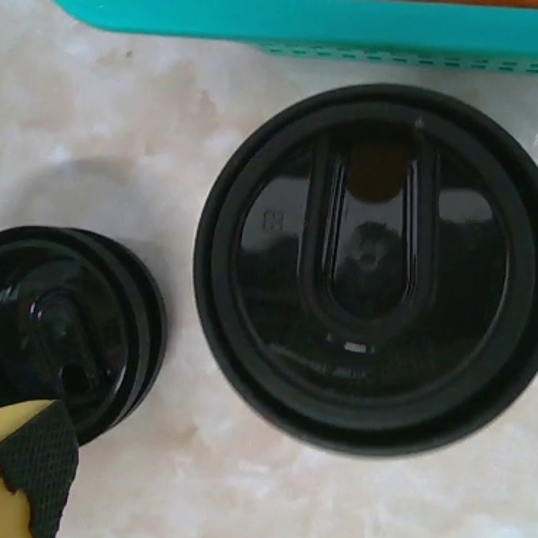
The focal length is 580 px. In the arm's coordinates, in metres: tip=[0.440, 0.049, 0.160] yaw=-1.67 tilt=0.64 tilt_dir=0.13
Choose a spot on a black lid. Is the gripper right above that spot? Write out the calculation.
Black lid: pixel (382, 264)
Going straight down, the gripper lands at: (372, 403)
Error right in the picture ≈ 0.002 m
Error up in the picture ≈ 0.029 m
Picture right, in the arm's axes = (cos(yaw), sin(yaw)) = (cos(-1.67), sin(-1.67)) = (-0.099, -0.995)
Picture up, in the arm's axes = (-sin(yaw), cos(yaw)) = (0.995, -0.099)
Move = error right × picture right + error up × picture up = 0.002 × (-0.099, -0.995) + 0.029 × (0.995, -0.099) = (0.029, -0.005) m
New position = tip + move = (0.440, 0.049) + (0.029, -0.005) = (0.469, 0.044) m
Length of the move = √(0.029² + (-0.005)²) = 0.029 m
Lined up (within 0.02 m)? 0.029 ≥ 0.02, so no
